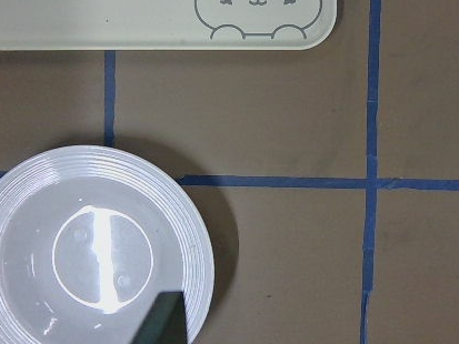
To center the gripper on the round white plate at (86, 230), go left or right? left
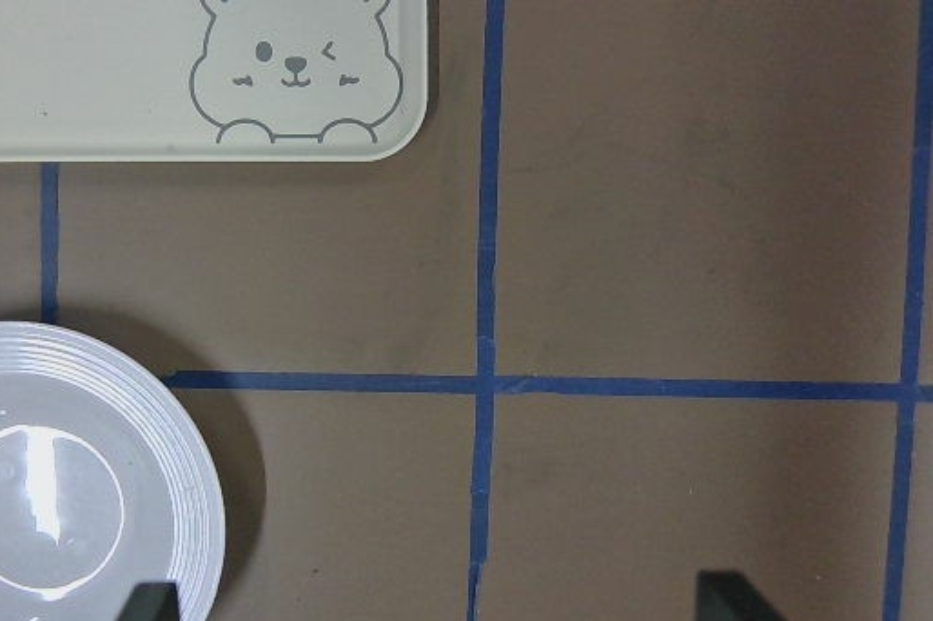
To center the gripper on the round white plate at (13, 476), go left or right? left
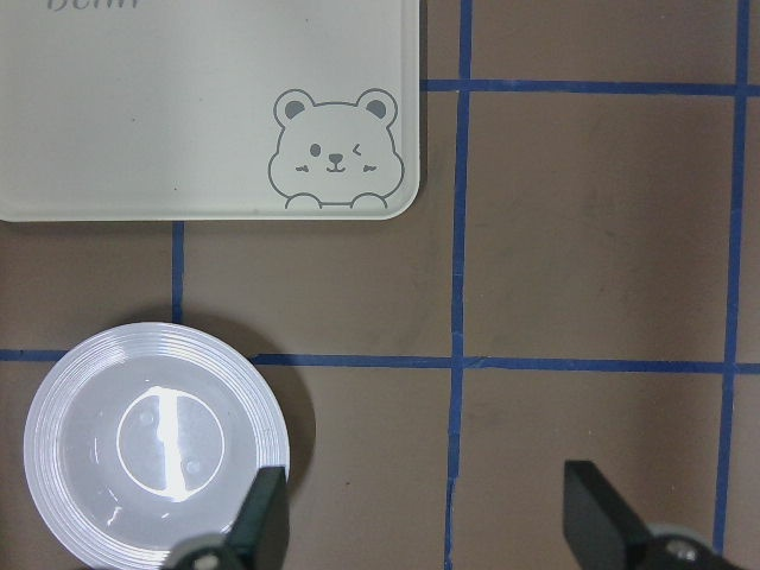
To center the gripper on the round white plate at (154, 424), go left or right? left
